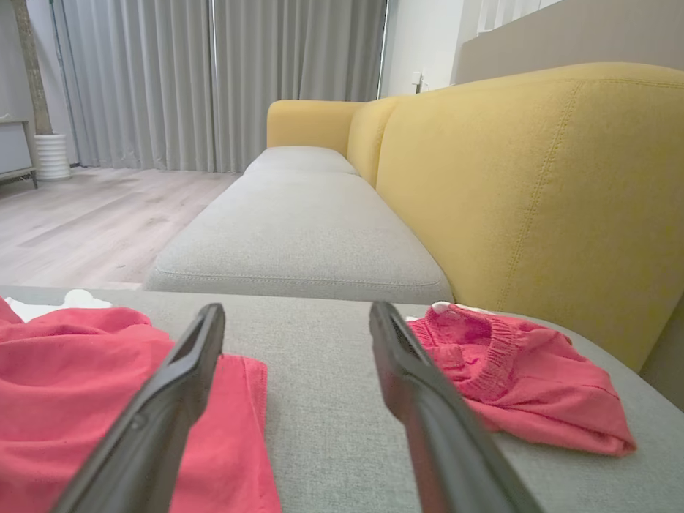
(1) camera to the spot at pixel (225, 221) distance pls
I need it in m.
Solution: Roughly 0.766 metres from the viewpoint.
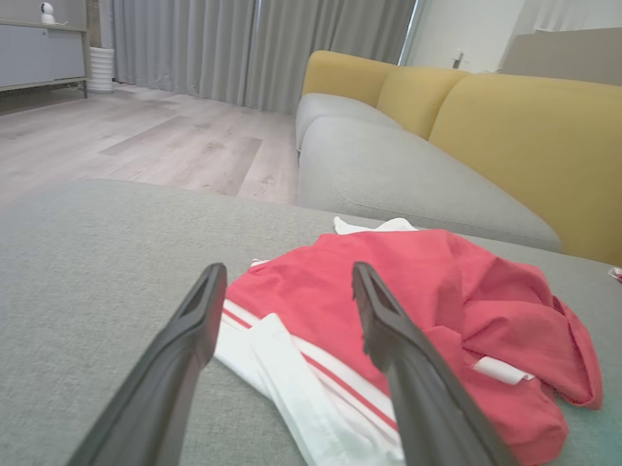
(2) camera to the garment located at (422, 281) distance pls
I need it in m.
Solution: Roughly 0.235 metres from the viewpoint.
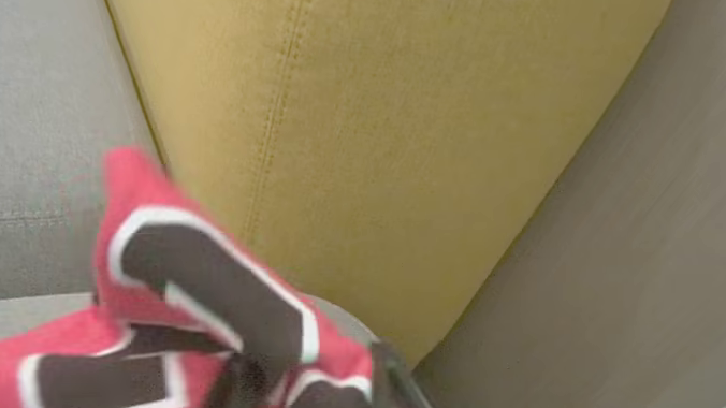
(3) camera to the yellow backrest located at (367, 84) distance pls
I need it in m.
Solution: Roughly 0.341 metres from the viewpoint.
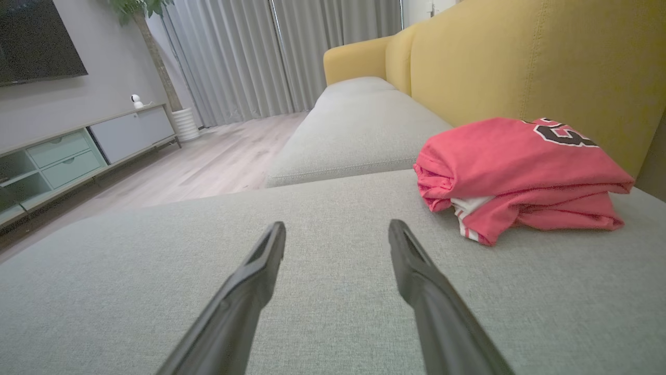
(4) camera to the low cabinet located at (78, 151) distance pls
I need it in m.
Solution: Roughly 1.795 metres from the viewpoint.
